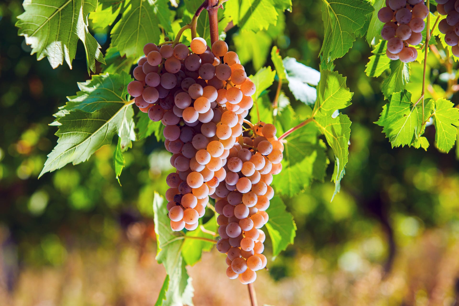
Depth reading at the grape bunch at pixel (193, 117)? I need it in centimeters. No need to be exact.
36
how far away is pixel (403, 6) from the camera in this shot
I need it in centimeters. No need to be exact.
36
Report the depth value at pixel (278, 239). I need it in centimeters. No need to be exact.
53
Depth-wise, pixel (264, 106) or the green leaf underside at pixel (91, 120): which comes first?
green leaf underside at pixel (91, 120)
